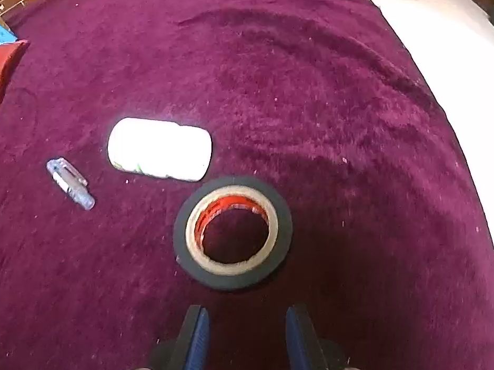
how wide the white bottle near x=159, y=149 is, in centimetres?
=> 3.5 centimetres
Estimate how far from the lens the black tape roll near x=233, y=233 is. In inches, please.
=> 7.1 inches
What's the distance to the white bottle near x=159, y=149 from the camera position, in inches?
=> 7.0 inches
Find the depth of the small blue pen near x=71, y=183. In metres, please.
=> 0.208 metres
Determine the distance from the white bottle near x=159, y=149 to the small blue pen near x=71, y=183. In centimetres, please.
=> 8.3 centimetres
